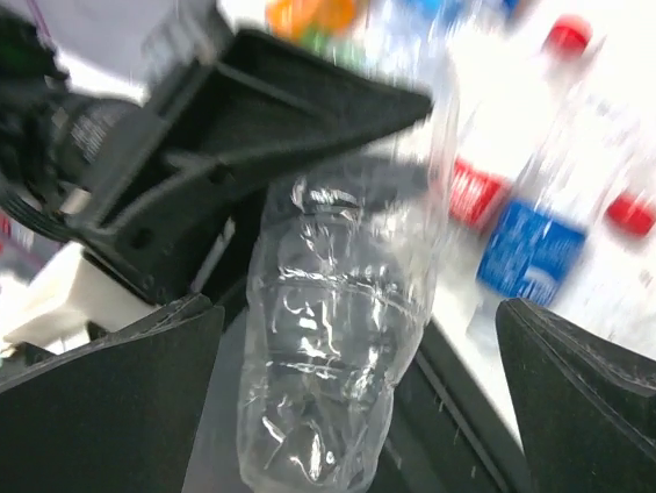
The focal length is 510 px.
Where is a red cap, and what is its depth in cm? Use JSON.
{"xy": [570, 33], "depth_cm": 39.7}
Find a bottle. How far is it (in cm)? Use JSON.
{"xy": [354, 219], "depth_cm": 20.6}
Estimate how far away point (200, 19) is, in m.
0.687
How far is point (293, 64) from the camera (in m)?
0.194
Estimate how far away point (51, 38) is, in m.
0.658
